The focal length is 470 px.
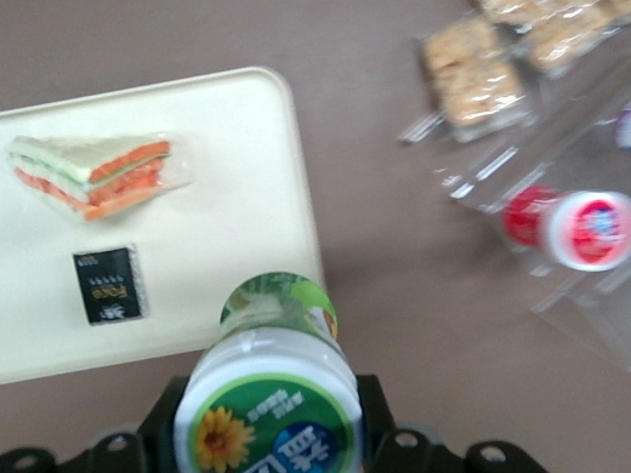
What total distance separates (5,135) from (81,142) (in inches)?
3.59

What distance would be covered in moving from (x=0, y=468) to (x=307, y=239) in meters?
0.392

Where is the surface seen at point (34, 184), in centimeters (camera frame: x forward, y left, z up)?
(41.4, 25.3, 4.7)

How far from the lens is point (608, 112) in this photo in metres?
0.473

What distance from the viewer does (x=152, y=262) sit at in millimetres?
479

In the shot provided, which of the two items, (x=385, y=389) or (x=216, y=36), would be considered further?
(x=385, y=389)

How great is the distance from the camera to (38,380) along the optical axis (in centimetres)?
49.5

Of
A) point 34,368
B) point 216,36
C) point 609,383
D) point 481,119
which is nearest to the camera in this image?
point 481,119

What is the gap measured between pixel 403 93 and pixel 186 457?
41.1 cm

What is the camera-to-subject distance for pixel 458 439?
530 mm

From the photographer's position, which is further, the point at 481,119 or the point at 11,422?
the point at 11,422

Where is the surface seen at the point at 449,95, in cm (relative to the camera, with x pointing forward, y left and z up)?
(42.3, -12.1, 12.8)

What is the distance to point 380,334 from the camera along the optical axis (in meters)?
0.505

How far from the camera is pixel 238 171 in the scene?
1.536 feet

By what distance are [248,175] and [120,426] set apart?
310 millimetres

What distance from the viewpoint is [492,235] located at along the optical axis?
491 millimetres

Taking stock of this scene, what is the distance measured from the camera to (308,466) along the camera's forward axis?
5.12 inches

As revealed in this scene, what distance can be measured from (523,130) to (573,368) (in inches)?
10.60

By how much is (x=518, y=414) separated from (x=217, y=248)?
0.382m

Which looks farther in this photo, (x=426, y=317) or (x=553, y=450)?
(x=553, y=450)

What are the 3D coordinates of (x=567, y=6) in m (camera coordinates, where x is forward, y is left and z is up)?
(0.414, -0.224, 0.205)

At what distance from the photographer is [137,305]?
1.530 feet

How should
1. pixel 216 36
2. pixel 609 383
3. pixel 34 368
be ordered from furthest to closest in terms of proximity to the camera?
pixel 609 383 → pixel 34 368 → pixel 216 36
